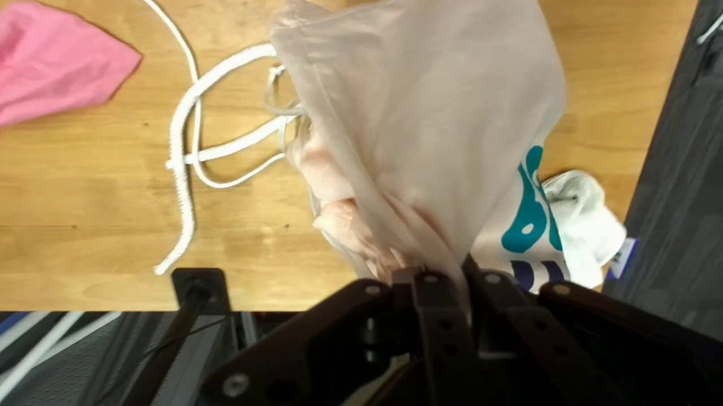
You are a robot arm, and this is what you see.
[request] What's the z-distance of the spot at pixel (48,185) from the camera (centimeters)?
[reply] 53.9 cm
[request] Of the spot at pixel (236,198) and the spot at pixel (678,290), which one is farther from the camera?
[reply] the spot at pixel (678,290)
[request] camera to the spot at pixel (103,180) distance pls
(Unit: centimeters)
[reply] 53.6 cm
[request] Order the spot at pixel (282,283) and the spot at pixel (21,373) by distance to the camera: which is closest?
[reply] the spot at pixel (282,283)
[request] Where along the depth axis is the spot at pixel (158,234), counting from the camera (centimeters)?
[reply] 57.3 cm
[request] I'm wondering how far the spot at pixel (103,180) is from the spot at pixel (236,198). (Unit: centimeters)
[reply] 17.1 cm
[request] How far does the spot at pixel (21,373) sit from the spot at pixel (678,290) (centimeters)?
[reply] 217.1 cm
